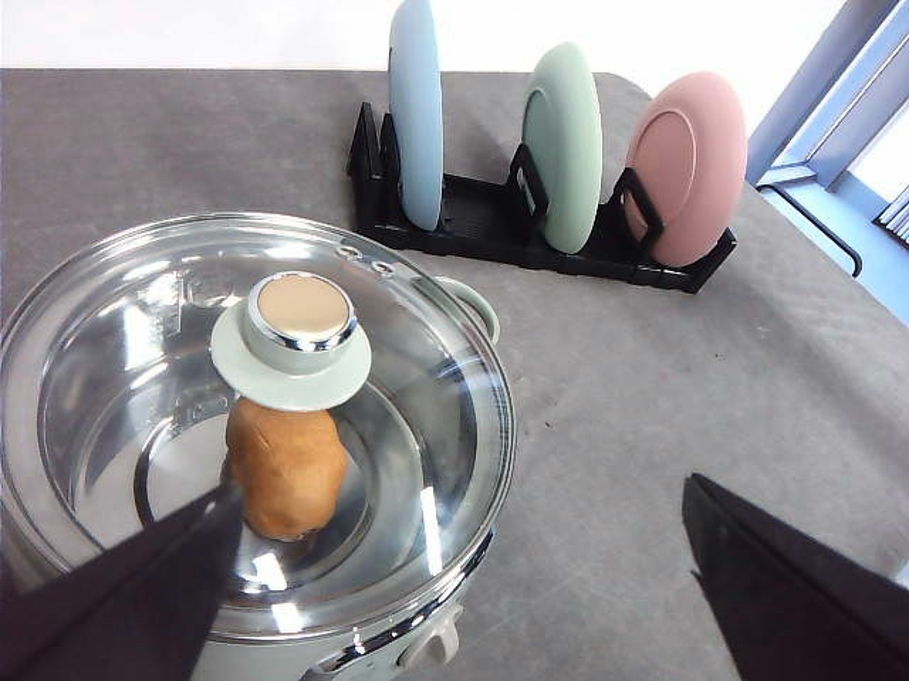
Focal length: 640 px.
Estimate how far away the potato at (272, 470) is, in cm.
34.5
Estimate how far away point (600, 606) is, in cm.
45.5
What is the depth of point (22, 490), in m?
0.252
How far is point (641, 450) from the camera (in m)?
0.568
